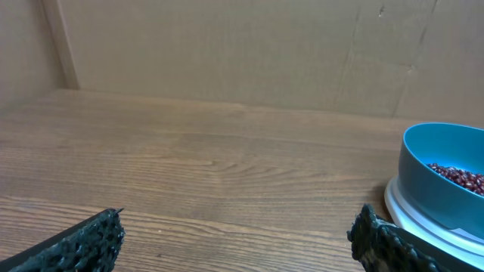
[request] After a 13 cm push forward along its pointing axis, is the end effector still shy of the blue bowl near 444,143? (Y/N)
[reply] Y
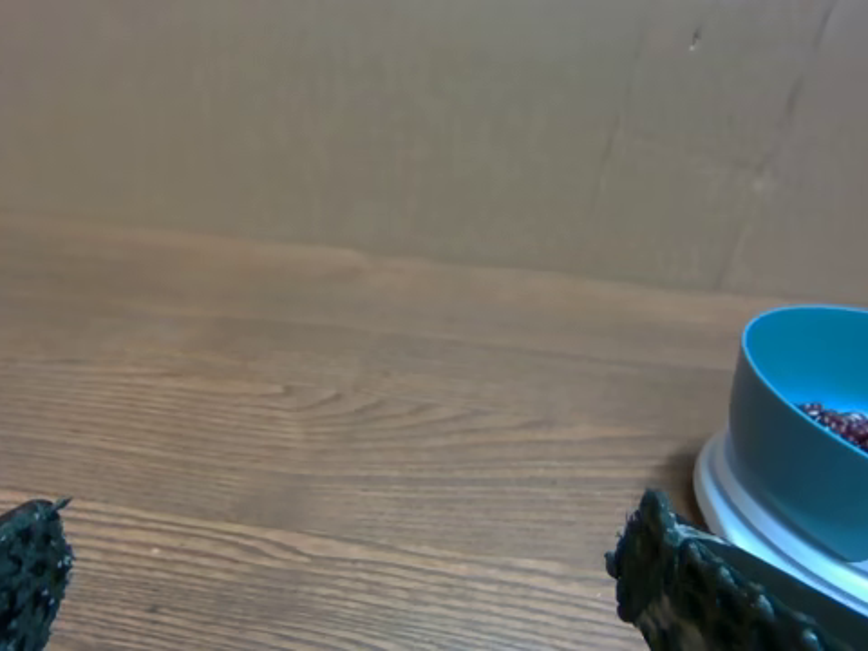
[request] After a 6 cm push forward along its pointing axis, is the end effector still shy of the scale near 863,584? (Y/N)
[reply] Y
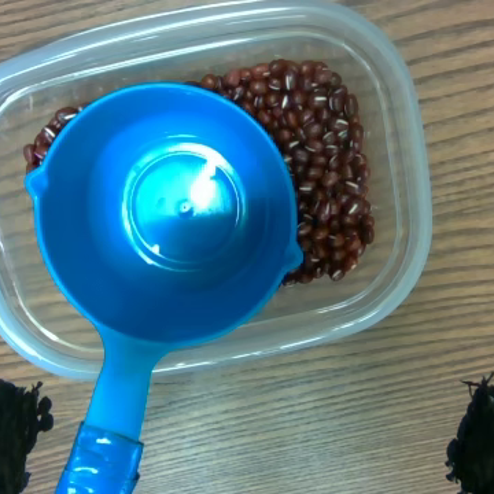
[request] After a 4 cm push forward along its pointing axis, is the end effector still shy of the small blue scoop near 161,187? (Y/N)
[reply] Y
